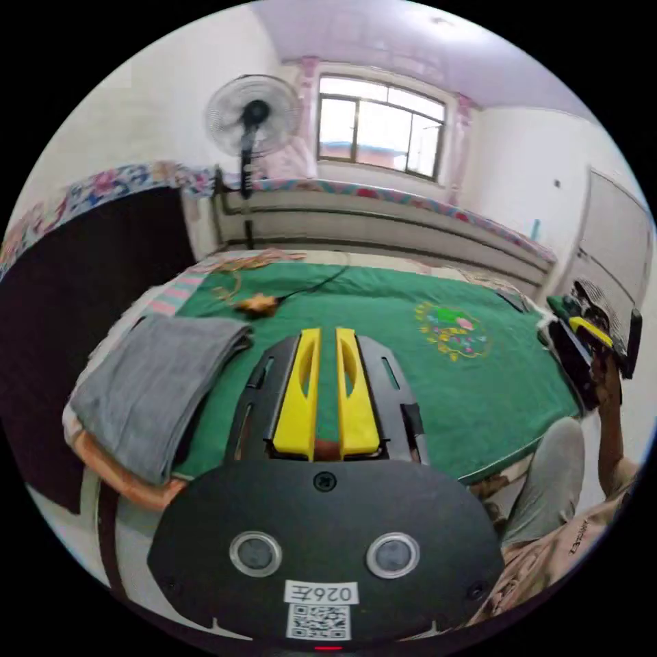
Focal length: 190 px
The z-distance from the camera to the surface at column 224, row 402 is 0.30m.
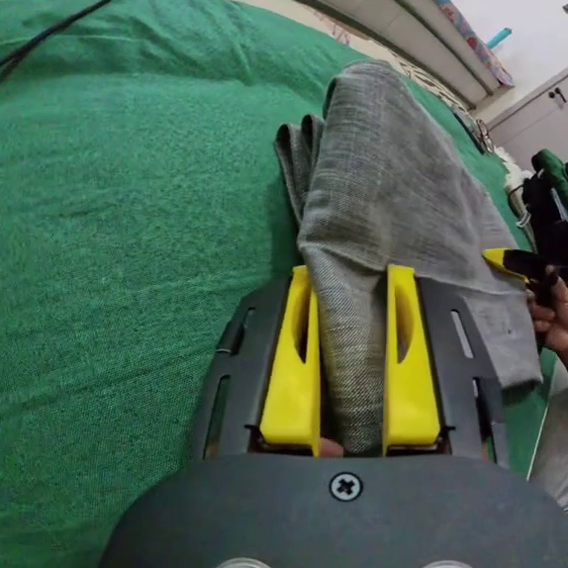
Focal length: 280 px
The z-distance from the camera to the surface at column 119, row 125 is 0.15m.
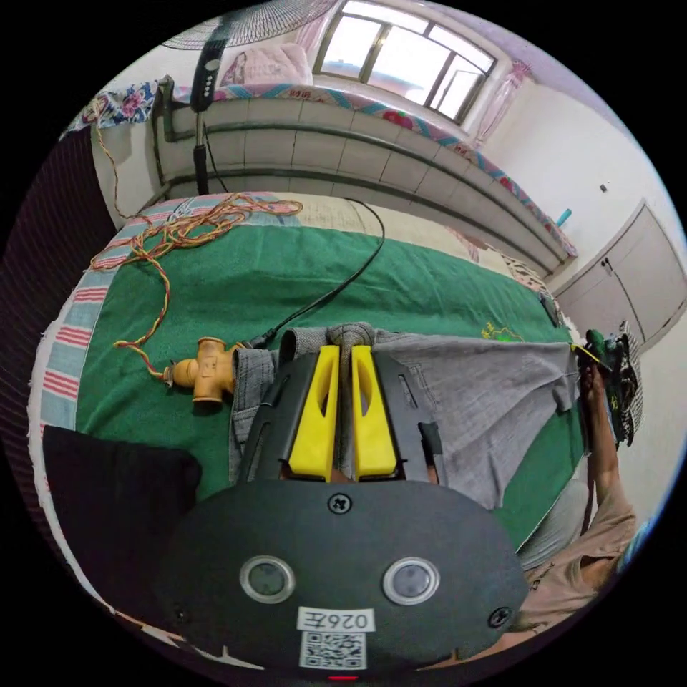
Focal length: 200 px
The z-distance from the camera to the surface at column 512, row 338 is 0.41m.
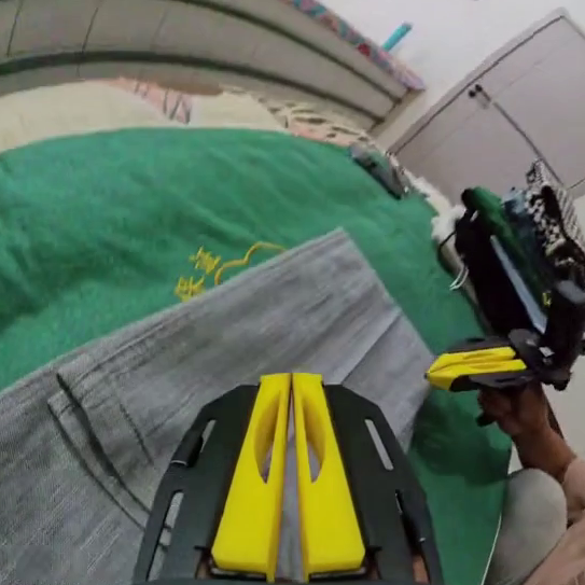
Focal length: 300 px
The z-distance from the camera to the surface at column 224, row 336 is 0.22m.
